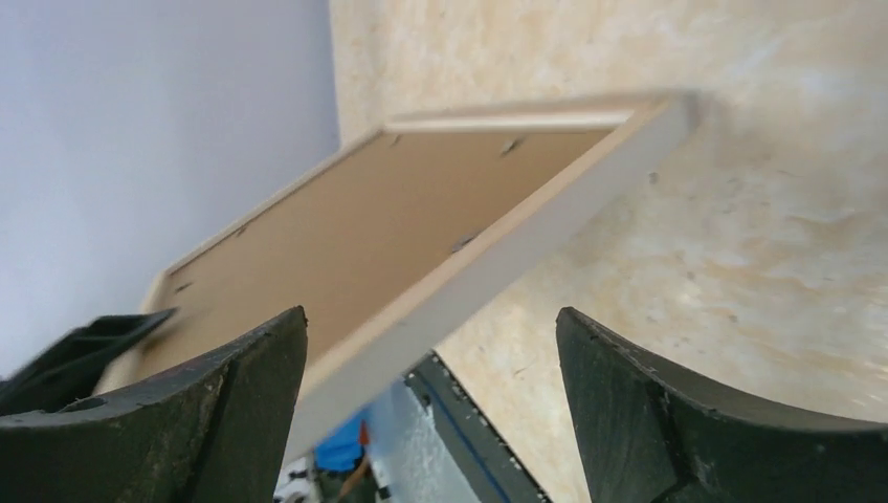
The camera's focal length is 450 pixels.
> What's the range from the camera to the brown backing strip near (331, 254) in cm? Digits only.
30
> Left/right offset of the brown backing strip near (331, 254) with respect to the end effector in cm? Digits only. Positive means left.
7
